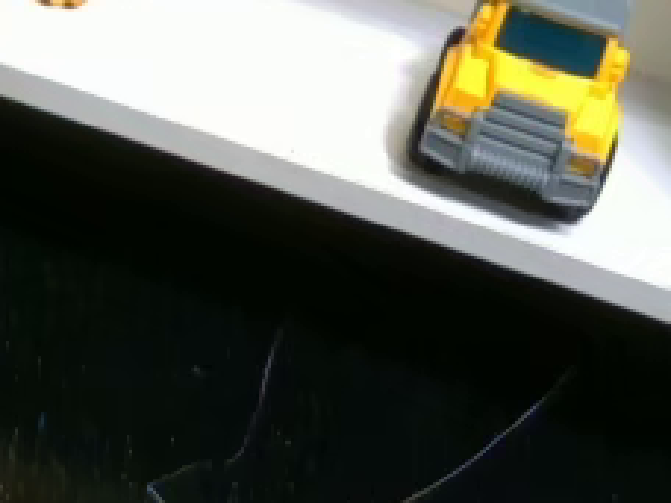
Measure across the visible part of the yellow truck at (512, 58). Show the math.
True size ≈ 5.5 cm
Edges: (452, 38), (616, 94)
Size in pixels = √((616 - 452)² + (94 - 38)²) = 173 px
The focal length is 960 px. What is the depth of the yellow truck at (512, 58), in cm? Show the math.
Depth = focal length × true size / size in pixels = 960 × 5.5 / 173 = 30.5 cm
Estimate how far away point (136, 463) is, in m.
0.31
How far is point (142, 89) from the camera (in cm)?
31.4
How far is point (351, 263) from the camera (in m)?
0.43
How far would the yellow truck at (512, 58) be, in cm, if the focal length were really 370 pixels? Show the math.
Depth = focal length × true size / size in pixels = 370 × 5.5 / 173 = 11.8 cm
